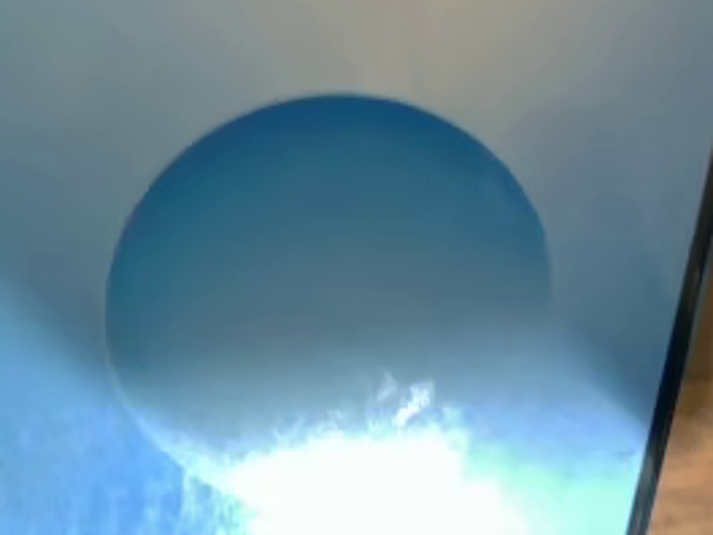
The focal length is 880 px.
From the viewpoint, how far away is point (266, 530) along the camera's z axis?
101mm

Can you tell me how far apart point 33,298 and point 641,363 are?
0.222 ft

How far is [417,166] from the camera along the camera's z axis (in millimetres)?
88

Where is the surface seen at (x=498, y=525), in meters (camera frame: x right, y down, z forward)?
(0.017, 0.030, 0.107)

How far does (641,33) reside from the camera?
88 mm

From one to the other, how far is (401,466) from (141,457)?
1.13 inches

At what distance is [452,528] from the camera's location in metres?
0.106

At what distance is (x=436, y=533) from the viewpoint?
0.346 feet

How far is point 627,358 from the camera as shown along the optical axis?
4.03 inches

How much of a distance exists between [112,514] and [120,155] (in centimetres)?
4.1

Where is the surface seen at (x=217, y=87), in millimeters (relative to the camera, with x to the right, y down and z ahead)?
(-13, -17, 82)

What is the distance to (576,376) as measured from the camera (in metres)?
0.102

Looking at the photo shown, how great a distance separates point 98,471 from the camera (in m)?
0.096

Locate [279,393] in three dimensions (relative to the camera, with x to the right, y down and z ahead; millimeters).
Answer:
(-8, 13, 95)

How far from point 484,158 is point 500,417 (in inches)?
1.21

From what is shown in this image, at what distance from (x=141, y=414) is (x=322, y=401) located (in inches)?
0.76

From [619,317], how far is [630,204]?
0.53 inches

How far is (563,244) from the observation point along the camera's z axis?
0.311 ft

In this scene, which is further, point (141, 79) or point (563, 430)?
point (563, 430)

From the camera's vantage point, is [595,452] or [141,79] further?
[595,452]
